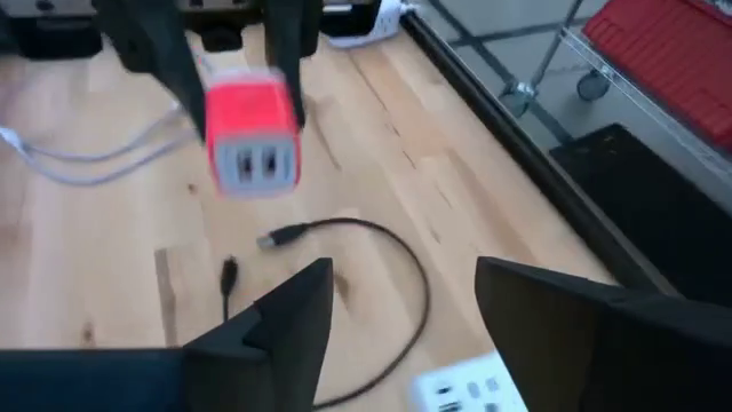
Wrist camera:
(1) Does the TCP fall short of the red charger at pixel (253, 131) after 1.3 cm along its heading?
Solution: Yes.
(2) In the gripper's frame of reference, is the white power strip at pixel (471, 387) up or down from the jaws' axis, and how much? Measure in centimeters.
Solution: Down: 13.1 cm.
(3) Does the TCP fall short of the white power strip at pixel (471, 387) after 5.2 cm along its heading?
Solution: Yes.
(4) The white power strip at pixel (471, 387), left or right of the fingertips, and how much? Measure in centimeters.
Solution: Right: 5.5 cm.
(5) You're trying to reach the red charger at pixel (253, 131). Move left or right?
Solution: Left.
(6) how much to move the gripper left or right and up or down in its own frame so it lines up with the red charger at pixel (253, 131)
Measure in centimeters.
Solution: Left: 5.0 cm, then up: 3.6 cm.
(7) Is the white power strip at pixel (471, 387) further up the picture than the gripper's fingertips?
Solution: No.
